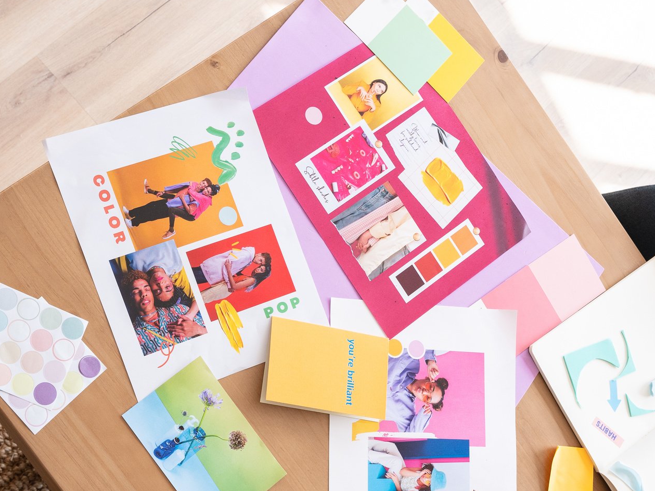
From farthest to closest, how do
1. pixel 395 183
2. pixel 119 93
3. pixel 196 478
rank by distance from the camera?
pixel 119 93, pixel 395 183, pixel 196 478

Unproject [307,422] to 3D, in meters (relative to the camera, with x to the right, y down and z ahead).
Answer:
(-0.03, 0.23, 1.00)

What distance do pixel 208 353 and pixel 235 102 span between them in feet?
1.13

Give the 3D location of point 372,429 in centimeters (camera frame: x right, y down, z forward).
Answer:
(6, 24, 102)

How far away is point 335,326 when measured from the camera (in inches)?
40.9

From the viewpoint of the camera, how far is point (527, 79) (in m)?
2.08

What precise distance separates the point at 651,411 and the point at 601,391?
0.09 meters

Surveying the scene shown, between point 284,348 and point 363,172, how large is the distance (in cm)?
28

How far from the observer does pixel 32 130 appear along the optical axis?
5.93 ft

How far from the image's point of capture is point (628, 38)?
2.16 metres

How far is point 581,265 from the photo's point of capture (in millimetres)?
1164

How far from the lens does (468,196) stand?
3.76ft

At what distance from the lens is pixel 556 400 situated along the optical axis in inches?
43.3

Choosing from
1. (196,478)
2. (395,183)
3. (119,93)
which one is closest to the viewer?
(196,478)

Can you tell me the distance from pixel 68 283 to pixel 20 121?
971mm

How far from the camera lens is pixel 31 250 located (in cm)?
98

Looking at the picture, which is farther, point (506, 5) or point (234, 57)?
point (506, 5)

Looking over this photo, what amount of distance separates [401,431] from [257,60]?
549mm

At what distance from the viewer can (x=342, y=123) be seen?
3.65 feet

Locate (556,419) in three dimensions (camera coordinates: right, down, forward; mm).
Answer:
(330, 251, 1096)

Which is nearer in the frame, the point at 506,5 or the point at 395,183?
the point at 395,183

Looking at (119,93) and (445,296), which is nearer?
(445,296)

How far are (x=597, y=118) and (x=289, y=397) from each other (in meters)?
1.47
